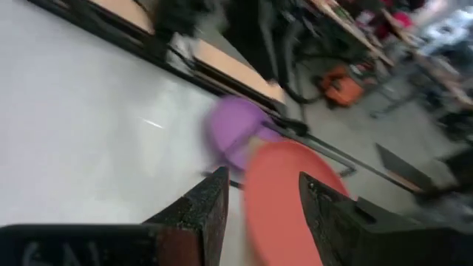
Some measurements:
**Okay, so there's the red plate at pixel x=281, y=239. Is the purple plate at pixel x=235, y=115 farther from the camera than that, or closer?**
farther

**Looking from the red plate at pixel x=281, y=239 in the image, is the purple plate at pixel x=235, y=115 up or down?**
up

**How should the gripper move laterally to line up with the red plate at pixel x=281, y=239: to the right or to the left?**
right

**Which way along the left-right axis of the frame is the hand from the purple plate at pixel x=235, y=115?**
right

